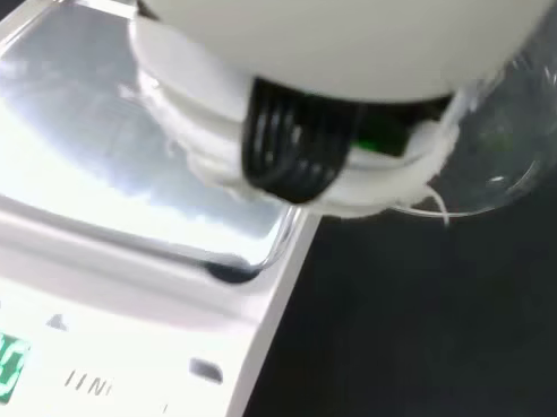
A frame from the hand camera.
(1) Estimate the distance from the camera to the surface at (85,162). [inches] Just the number.
Solution: 12.2
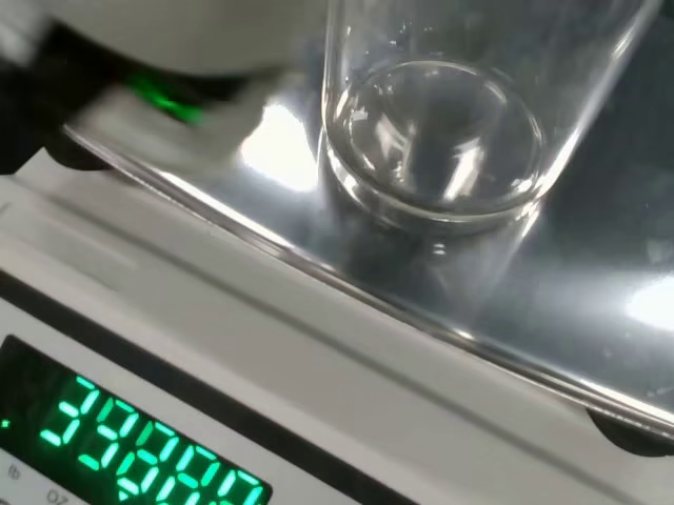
(2) Estimate the distance from the camera to the surface at (512,278). [inches] Just the number.
Solution: 6.1
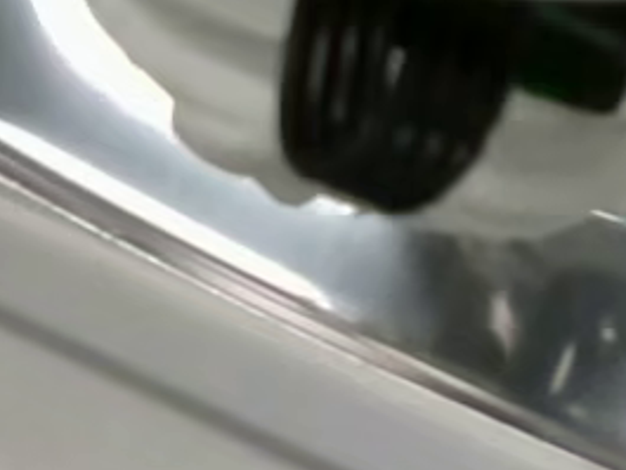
(3) Estimate the distance from the camera to the surface at (294,223). [inches] Just the number.
Solution: 6.1
